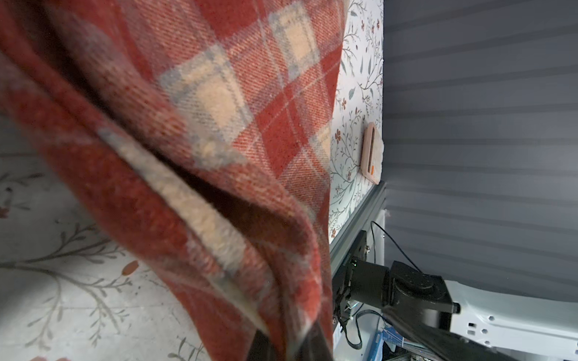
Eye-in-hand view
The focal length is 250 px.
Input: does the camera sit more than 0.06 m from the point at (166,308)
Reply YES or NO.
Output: YES
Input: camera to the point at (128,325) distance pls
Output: 0.122 m
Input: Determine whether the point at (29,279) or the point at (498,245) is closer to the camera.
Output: the point at (29,279)
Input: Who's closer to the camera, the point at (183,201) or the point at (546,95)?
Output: the point at (183,201)
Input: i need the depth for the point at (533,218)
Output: 0.508 m
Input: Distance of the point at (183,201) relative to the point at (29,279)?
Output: 0.072 m
